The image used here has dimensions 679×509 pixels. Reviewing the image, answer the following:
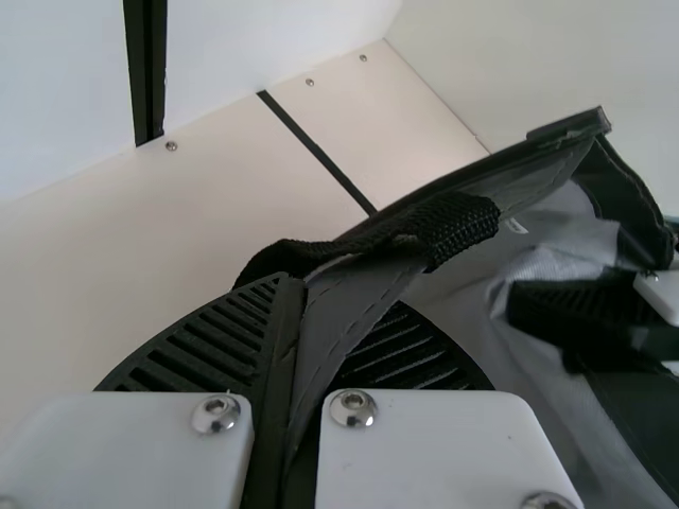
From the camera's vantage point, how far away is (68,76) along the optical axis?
0.36 m

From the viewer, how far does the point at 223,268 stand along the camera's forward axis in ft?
1.59

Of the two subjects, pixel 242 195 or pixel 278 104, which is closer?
pixel 242 195

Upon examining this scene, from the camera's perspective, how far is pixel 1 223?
0.42 m

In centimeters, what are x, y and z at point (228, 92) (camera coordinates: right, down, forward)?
(-15.0, -21.1, 56.0)

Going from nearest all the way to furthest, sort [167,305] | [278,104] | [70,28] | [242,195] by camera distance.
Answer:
[70,28], [167,305], [242,195], [278,104]

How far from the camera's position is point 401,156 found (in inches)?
26.13

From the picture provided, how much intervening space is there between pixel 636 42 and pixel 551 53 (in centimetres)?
10.4

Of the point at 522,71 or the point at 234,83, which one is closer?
the point at 234,83

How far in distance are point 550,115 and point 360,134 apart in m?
0.30

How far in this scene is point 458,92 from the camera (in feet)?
2.40

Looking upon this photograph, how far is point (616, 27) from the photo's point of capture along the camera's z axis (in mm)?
542

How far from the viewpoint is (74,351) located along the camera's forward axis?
1.302 feet

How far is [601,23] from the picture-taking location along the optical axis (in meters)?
0.55

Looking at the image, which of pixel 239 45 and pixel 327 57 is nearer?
pixel 239 45

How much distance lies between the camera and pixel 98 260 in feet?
1.44

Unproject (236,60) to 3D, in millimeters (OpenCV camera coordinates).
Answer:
(-130, -235, 516)

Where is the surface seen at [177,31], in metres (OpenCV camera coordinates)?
(-0.161, -0.216, 0.408)

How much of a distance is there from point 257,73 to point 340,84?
0.16 m

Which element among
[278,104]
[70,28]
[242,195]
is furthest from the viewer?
[278,104]

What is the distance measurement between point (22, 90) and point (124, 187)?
152 millimetres

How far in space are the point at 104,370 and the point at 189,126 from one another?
31.6 cm

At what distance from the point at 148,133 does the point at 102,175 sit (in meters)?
0.07
